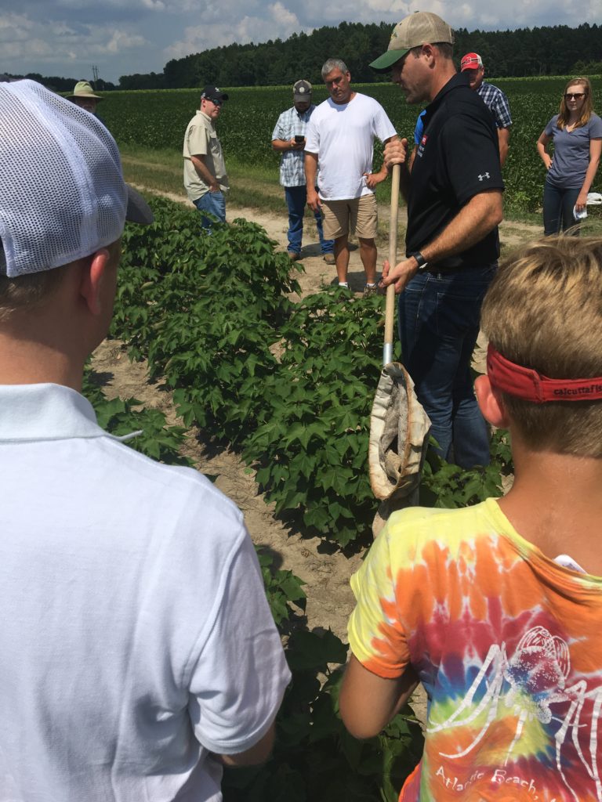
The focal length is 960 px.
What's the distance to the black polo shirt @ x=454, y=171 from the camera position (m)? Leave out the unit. 3.4
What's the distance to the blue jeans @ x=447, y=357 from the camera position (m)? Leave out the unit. 3.7
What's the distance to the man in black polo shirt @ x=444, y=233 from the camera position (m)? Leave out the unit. 3.4
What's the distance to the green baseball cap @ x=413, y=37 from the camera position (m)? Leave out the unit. 3.5
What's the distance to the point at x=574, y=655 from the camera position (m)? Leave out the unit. 1.9
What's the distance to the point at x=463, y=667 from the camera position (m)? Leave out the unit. 2.0
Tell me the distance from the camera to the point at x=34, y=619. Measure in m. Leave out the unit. 1.8
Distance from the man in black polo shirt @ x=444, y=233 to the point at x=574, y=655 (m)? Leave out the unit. 1.8
